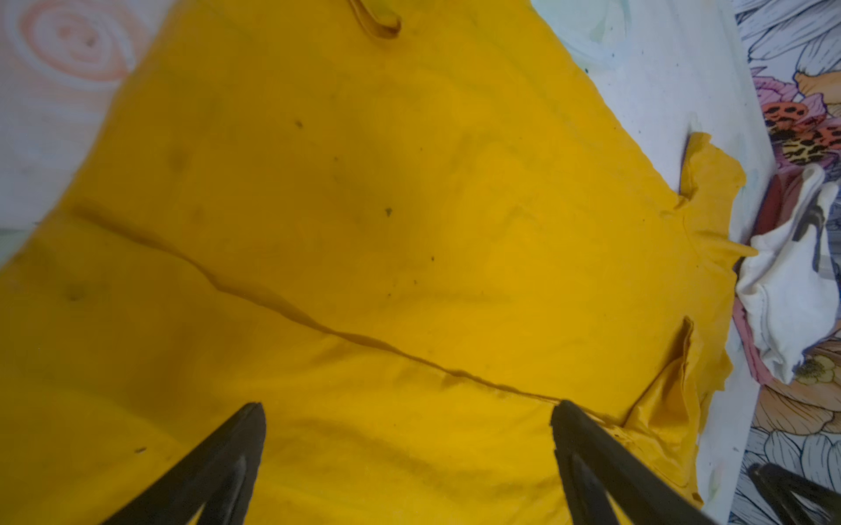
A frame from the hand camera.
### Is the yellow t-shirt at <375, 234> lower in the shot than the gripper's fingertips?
No.

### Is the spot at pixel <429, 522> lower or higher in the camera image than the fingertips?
In the camera image, the spot at pixel <429, 522> appears lower than the fingertips.

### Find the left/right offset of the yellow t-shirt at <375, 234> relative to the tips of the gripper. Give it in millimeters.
About 16 millimeters to the left.

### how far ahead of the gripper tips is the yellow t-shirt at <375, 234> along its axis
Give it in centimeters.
Around 7.9 centimeters forward.

